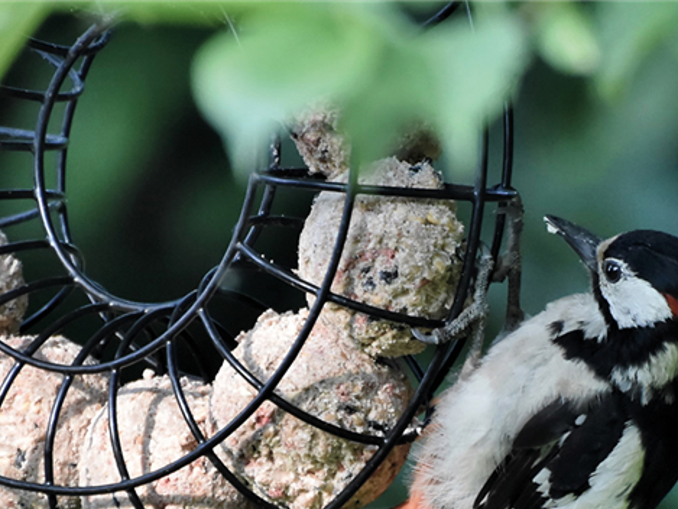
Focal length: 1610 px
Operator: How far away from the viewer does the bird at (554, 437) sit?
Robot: 51.9 centimetres
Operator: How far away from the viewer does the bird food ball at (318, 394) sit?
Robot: 46.6 centimetres
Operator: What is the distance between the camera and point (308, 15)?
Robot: 28.5 centimetres
